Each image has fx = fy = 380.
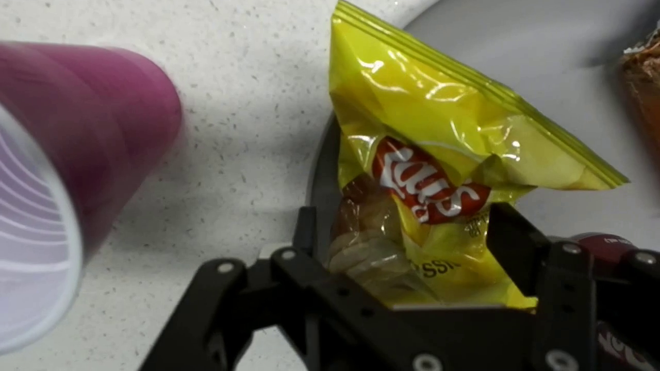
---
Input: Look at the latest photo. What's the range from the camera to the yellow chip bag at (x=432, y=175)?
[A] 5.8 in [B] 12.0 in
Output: [A]
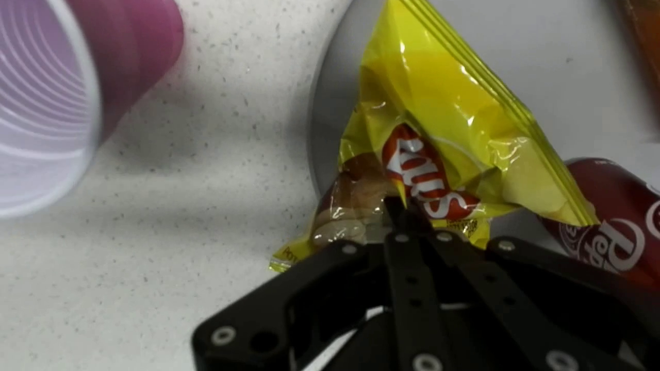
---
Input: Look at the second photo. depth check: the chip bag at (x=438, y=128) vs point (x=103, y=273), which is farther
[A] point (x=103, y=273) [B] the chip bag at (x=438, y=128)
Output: [A]
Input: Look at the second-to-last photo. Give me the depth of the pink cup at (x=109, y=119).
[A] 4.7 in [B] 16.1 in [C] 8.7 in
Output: [A]
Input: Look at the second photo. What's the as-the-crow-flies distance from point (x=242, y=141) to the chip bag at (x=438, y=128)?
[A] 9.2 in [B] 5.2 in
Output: [B]
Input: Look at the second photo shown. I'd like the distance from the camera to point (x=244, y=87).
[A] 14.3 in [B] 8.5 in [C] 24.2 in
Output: [B]
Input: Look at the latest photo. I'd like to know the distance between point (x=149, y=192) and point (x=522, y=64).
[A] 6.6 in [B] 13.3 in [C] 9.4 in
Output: [C]
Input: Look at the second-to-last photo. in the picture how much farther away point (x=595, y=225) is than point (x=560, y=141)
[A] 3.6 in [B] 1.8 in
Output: [A]
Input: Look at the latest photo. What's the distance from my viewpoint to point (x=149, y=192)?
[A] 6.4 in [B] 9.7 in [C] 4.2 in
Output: [B]
